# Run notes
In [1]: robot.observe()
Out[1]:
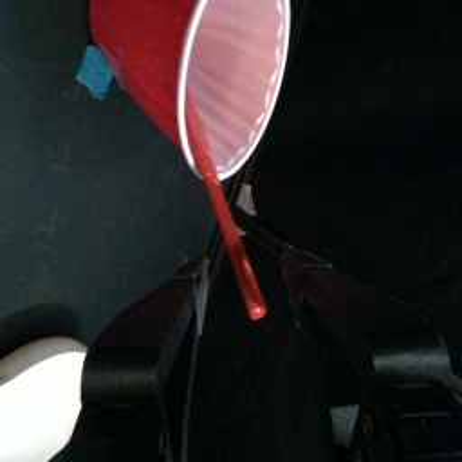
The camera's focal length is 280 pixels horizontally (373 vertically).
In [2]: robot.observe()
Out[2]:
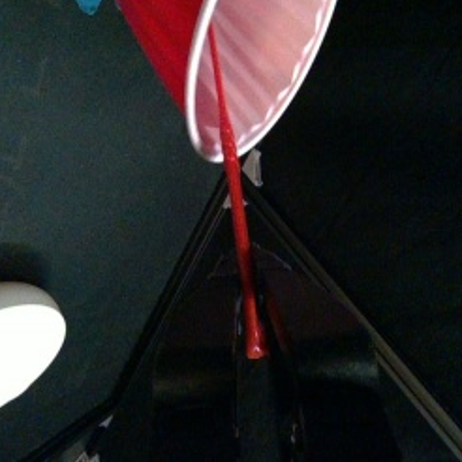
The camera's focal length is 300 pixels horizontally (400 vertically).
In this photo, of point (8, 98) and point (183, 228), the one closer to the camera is point (8, 98).
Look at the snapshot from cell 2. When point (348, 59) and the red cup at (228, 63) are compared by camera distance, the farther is point (348, 59).
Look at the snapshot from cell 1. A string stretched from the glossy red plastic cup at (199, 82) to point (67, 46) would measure 90 millimetres.
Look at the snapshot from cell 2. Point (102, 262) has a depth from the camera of 327 millimetres.
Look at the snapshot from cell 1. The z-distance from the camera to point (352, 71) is 373 millimetres.
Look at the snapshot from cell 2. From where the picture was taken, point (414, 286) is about 332 millimetres away.
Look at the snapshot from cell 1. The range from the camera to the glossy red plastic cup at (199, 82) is 215 millimetres.
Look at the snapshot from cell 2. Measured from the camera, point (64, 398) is 437 millimetres away.
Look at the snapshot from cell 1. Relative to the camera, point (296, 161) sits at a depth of 414 millimetres.
